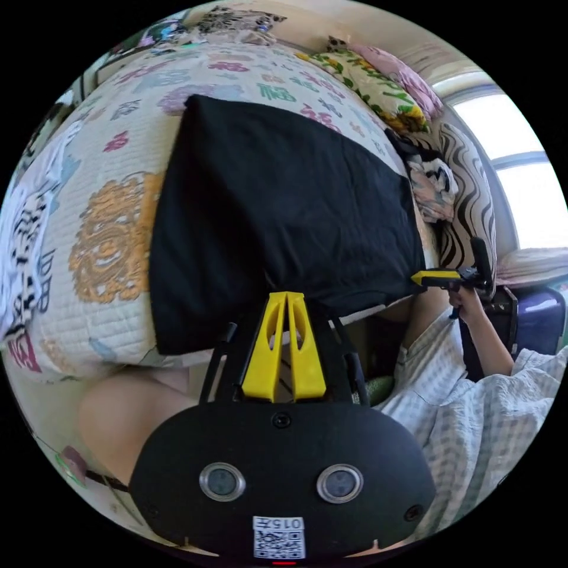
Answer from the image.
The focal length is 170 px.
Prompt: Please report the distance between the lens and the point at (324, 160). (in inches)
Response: I'd say 11.3 in.

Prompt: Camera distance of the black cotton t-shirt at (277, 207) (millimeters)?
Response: Depth: 225 mm.

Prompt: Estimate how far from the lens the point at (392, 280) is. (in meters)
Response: Close to 0.368 m.

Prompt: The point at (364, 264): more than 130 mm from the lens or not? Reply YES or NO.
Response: YES.

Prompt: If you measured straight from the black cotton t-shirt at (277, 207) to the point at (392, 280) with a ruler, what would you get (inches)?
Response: 12.9 in or so.

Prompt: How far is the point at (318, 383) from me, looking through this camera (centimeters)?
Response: The point at (318, 383) sits about 6.3 cm away.

